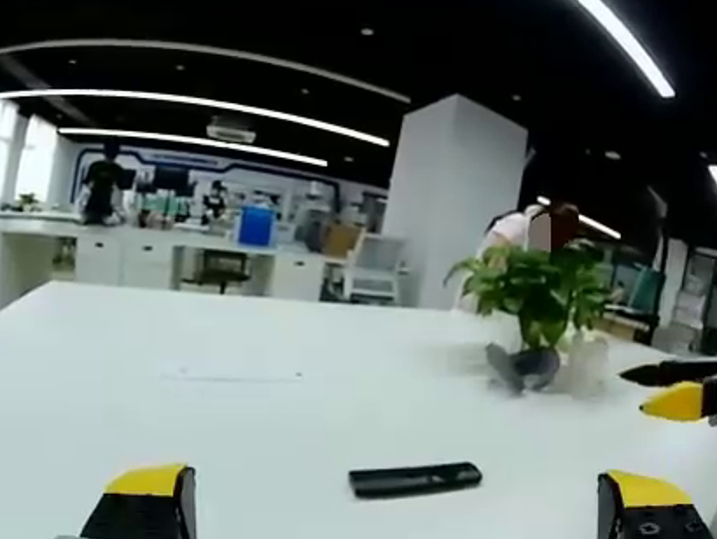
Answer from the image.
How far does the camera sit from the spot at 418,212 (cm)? 327.4 cm
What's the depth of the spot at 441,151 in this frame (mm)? 3080 mm
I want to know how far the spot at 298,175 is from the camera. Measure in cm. 483.6 cm
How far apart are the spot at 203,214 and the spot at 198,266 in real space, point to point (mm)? 1337 mm
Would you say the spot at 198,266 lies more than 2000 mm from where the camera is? yes
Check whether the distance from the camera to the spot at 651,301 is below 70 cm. no
